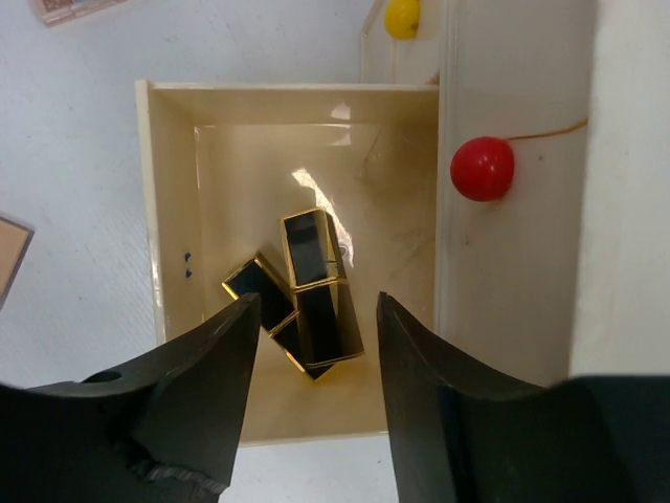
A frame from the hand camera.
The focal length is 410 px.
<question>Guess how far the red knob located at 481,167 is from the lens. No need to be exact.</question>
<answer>Roughly 5 in.</answer>
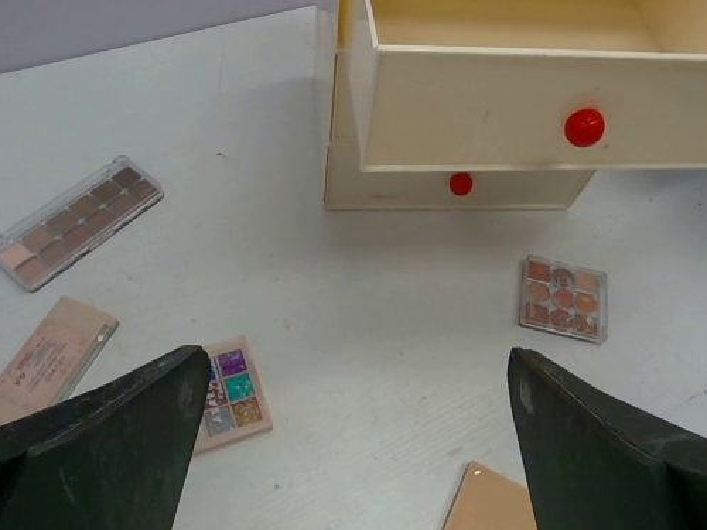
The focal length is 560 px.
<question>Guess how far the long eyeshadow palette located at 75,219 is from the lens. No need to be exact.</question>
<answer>Roughly 18 in.</answer>
